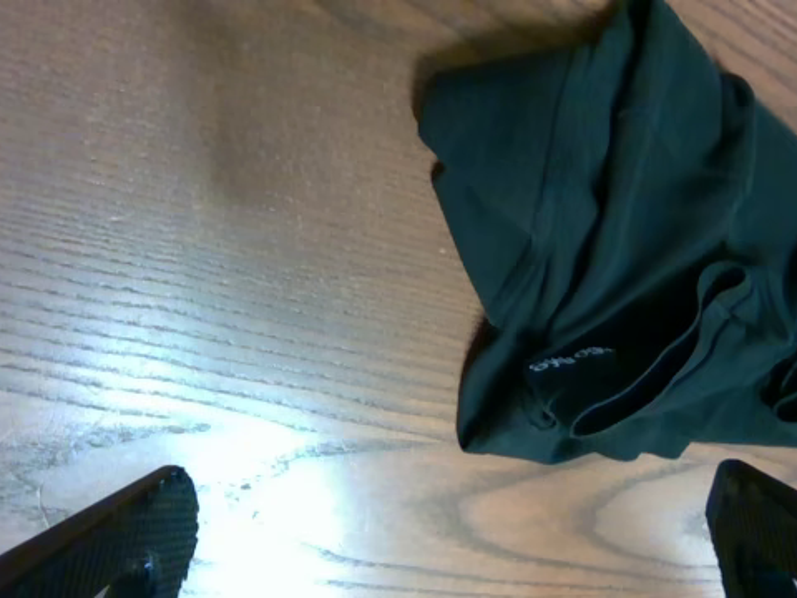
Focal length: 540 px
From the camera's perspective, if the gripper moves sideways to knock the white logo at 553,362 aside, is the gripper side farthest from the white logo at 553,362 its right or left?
Left

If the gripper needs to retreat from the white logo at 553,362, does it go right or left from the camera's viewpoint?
Left

